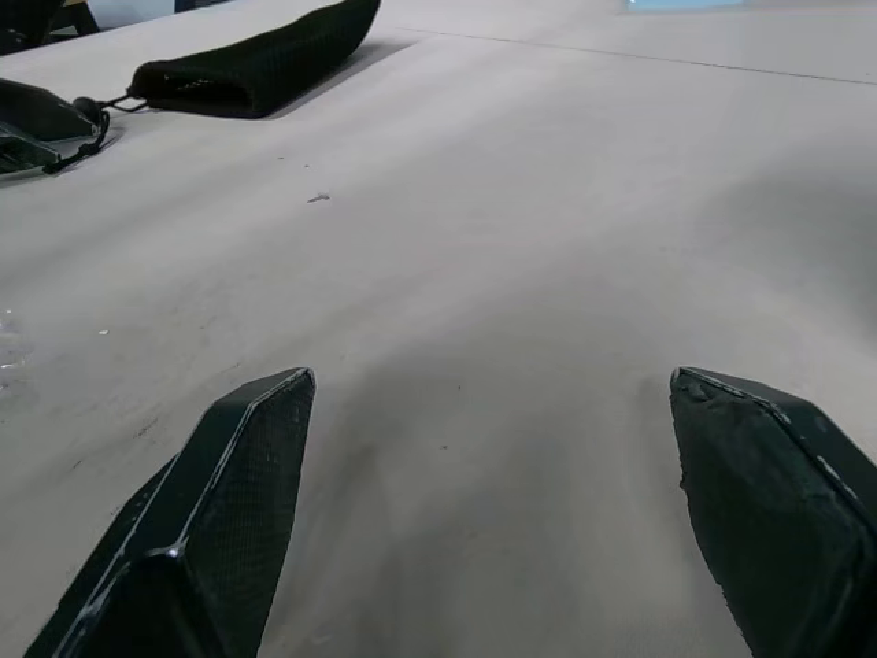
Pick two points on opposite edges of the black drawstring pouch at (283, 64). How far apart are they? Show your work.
True size ≈ 13.4 cm
Edge pixels: (151, 106), (363, 40)
Size in the image = √((363 − 151)² + (106 − 40)²) = 222 px
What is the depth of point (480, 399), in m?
0.117
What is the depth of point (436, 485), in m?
0.104
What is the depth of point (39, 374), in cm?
14.1
